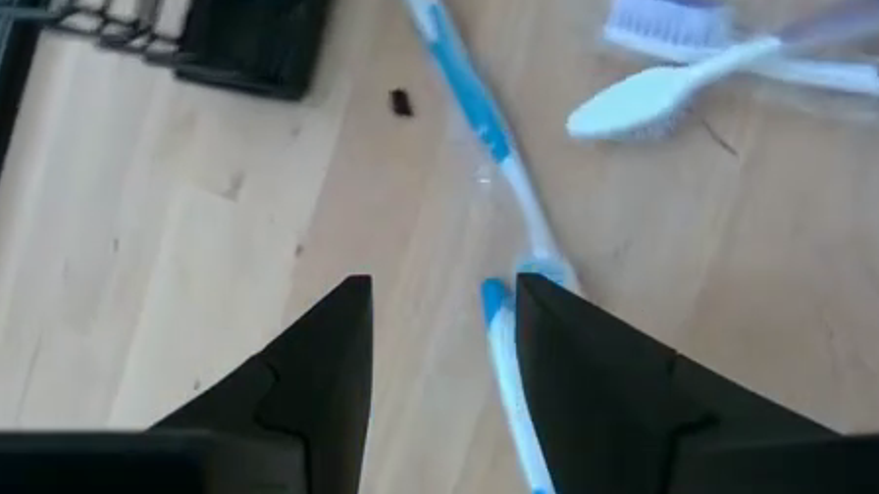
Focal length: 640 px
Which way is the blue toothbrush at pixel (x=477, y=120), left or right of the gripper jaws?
Going by the photo, right.
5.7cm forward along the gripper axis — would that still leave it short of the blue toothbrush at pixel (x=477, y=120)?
Yes
